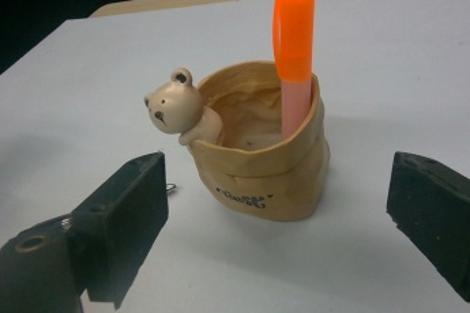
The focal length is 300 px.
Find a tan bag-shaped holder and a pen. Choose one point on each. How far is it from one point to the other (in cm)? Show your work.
Tan bag-shaped holder: at (263, 174), depth ≈ 14.3 cm
Pen: at (293, 12), depth ≈ 11.0 cm
Offset across the image ≈ 6.4 cm
Depth offset = 14.3 - 11.0 = 3.3 cm
Distance = √(offset across the image² + depth offset²) = √(6.4² + 3.3²) = 7.2 cm
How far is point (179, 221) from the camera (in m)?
0.213
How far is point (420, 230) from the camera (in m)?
0.084
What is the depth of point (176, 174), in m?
0.242
